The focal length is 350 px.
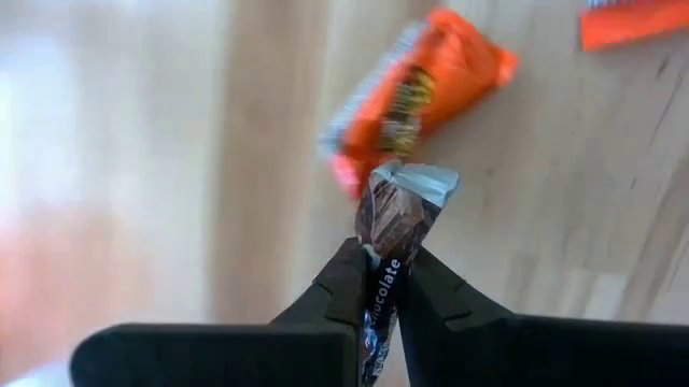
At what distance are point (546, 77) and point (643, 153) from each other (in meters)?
0.042

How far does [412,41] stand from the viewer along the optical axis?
0.118m

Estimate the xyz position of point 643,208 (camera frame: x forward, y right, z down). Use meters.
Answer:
(0.122, 0.105, 0.004)

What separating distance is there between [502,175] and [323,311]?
97mm

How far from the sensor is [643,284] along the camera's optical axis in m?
0.127

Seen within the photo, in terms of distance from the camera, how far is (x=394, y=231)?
88 mm

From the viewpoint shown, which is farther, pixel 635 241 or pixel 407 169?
pixel 635 241

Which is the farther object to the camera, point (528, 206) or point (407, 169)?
point (528, 206)

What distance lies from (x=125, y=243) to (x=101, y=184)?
33 mm

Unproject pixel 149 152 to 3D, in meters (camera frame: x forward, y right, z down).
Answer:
(0.170, -0.097, -0.022)

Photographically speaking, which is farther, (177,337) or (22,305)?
(22,305)

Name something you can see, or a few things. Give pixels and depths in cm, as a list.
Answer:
- orange candy (415, 95): 11.6 cm
- dark brown chocolate bar (390, 230): 8.8 cm

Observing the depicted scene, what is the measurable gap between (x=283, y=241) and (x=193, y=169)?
55 mm

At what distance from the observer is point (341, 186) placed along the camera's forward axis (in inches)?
5.84

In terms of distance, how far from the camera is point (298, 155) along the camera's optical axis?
0.494 feet

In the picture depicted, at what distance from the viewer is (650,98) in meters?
0.115

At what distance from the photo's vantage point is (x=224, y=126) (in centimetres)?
15.6

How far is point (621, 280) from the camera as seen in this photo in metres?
0.128
